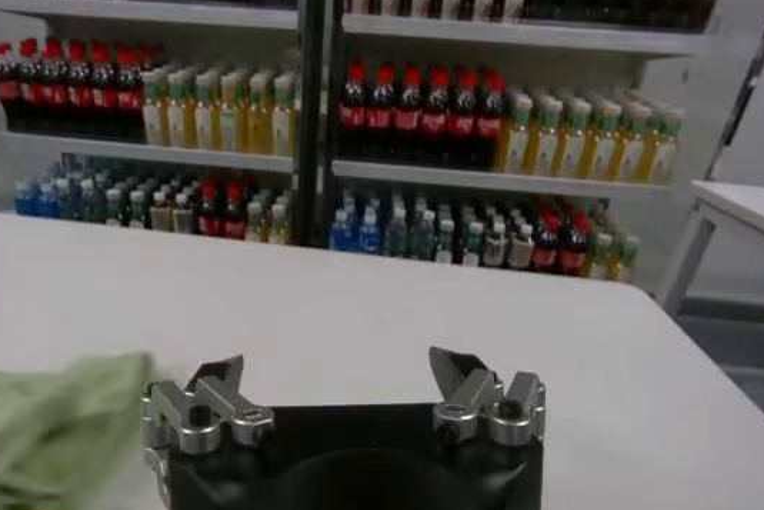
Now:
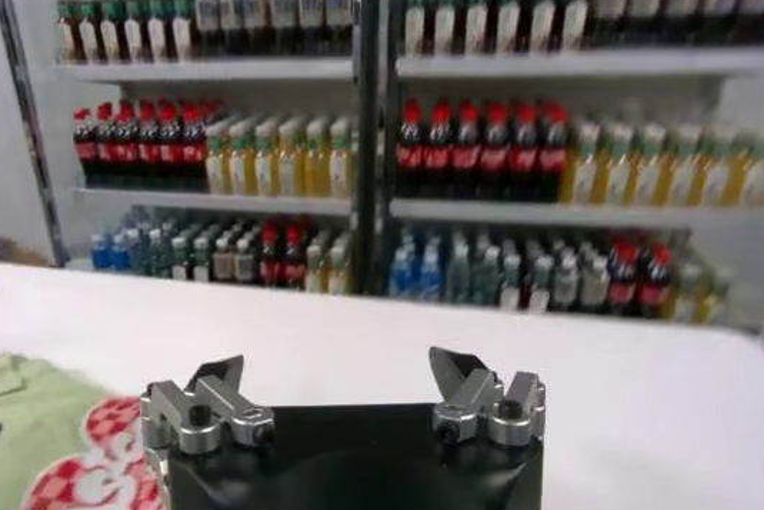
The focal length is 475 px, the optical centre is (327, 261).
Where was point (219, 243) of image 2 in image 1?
[156, 197]
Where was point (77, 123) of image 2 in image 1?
out of view
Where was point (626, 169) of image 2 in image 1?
[554, 140]
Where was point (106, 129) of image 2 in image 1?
[30, 67]
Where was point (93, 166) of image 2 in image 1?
[16, 108]
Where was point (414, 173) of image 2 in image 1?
[357, 133]
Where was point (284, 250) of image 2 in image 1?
[224, 207]
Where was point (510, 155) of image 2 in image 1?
[450, 120]
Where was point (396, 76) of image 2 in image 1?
[341, 32]
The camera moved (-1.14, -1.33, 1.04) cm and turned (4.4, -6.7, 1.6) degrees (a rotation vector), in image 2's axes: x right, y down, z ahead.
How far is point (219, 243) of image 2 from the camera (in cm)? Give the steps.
Match in image 1: (156, 197)
Lens distortion: small
With the camera's turn undone = (156, 197) rotated by (-4.4, 6.7, -1.6) degrees = (216, 239)
Parallax in y = 239 - 243 = -4 px, too small to triangulate
Depth by eye ≈ 145.3 cm
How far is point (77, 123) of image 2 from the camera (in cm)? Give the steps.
Match in image 1: out of view, so can't triangulate
Depth by eye ≈ 144.0 cm
